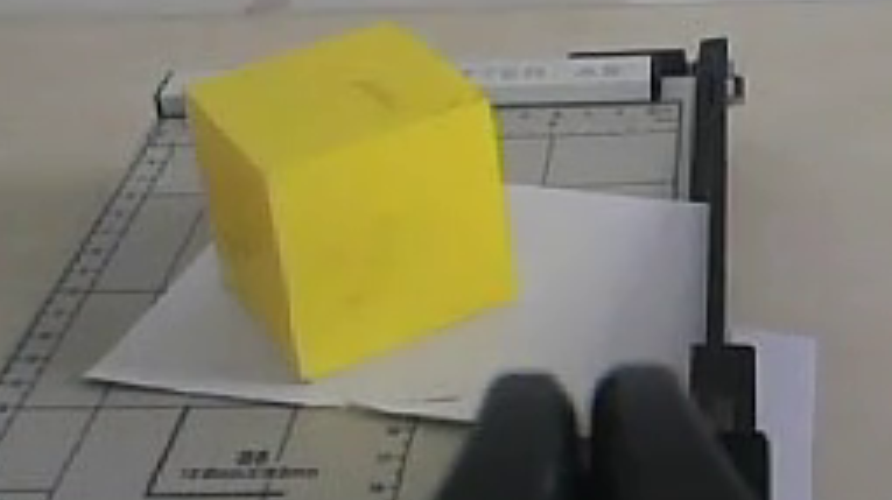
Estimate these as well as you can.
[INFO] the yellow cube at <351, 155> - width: 8.1 centimeters
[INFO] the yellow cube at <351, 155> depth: 41.9 centimeters
